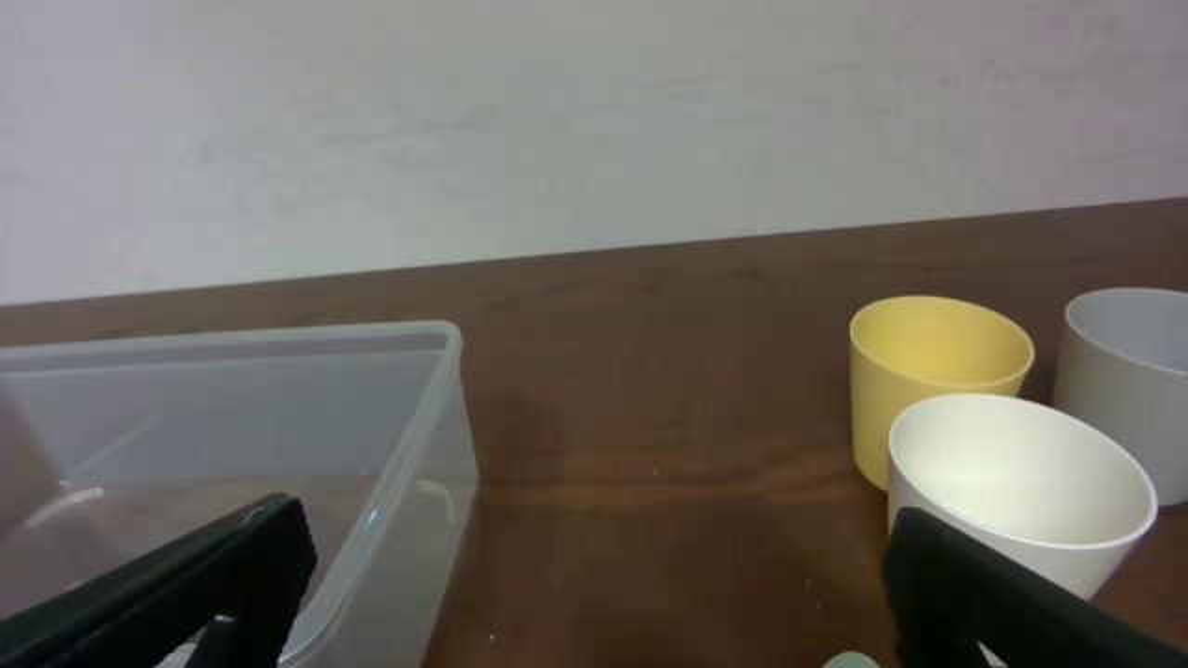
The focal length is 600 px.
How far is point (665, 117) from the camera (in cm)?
52.7
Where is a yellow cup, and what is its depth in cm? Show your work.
Location: (938, 346)
Edge pixels: (853, 413), (992, 311)
Apparent size = sqrt((992 - 853)^2 + (413 - 311)^2) = 172 px
Actual size ≈ 7.8 cm
Distance from the camera = focal length * actual size / apparent size = 600 * 7.8 / 172 = 27.2 cm
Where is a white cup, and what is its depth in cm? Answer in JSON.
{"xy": [1005, 464], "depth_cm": 23.2}
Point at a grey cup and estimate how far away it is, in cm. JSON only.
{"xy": [1144, 336], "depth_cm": 28.7}
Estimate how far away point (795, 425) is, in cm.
35.6
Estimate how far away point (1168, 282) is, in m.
0.430
